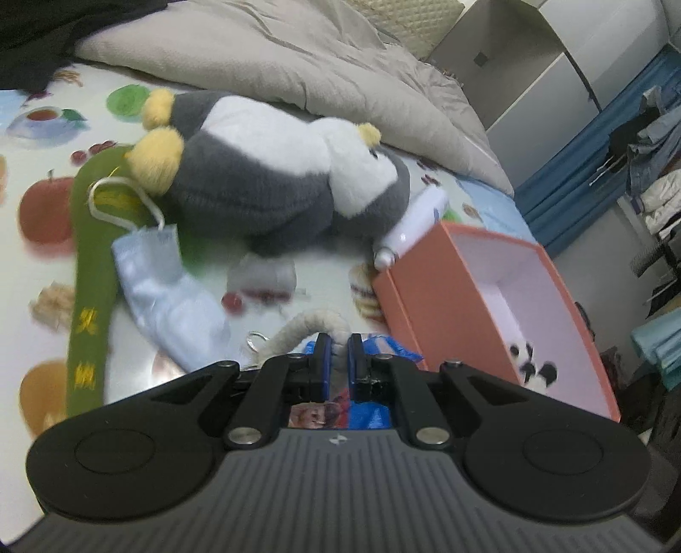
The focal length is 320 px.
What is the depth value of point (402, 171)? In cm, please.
36.9 centimetres or so.
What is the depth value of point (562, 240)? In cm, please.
197.8 centimetres or so.
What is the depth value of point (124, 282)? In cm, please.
19.6 centimetres or so.
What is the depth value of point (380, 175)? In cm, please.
32.9 centimetres or so.
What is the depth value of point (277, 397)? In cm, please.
7.7 centimetres or so.
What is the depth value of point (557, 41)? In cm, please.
114.7 centimetres or so.
